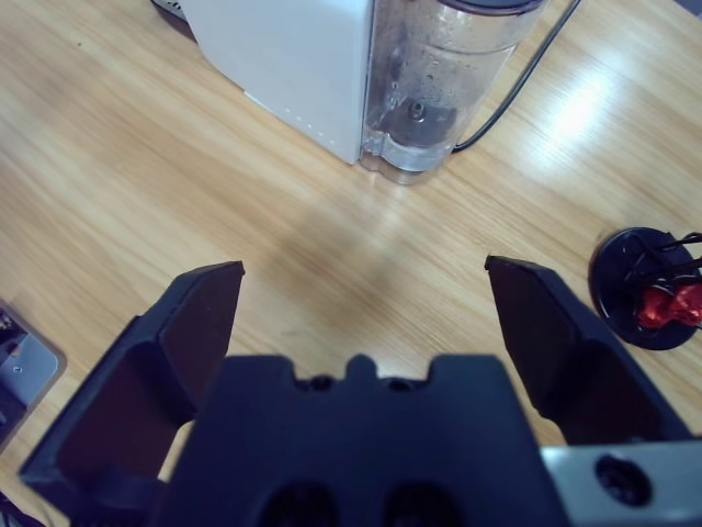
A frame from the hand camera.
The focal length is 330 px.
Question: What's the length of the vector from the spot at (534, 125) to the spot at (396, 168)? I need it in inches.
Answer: Around 6 inches

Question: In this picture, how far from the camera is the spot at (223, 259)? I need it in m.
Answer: Around 0.28 metres

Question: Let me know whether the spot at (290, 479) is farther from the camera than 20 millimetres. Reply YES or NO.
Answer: YES

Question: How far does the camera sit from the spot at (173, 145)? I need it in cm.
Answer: Around 29 centimetres

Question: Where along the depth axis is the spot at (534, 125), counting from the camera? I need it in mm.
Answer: Around 316 millimetres

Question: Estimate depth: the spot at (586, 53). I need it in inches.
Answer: Around 13 inches

